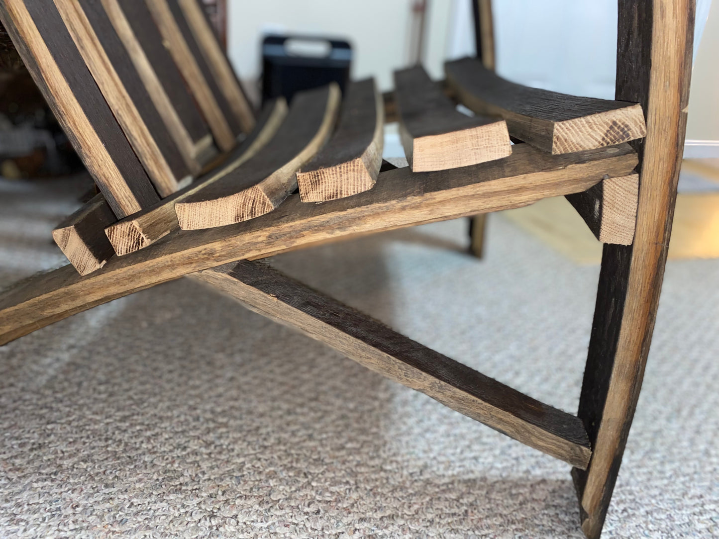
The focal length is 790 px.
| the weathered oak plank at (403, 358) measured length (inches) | 14.3 |
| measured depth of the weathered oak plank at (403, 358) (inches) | 25.8 |
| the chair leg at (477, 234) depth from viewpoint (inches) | 46.7 |
